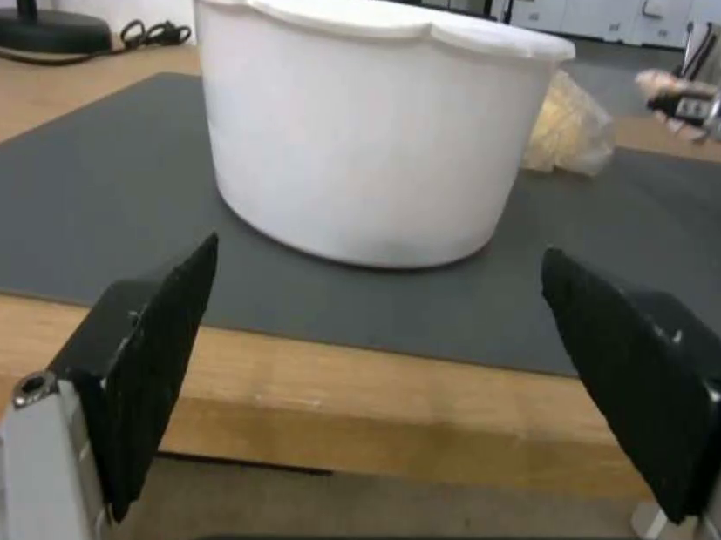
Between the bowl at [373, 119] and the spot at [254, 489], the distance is 41.1 inches.
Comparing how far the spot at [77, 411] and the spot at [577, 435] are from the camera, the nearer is the spot at [77, 411].
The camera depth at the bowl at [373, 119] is 7.1 inches.
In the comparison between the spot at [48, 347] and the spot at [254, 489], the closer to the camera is the spot at [48, 347].
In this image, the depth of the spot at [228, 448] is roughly 6.0 inches.
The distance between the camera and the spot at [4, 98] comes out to 14.2 inches.
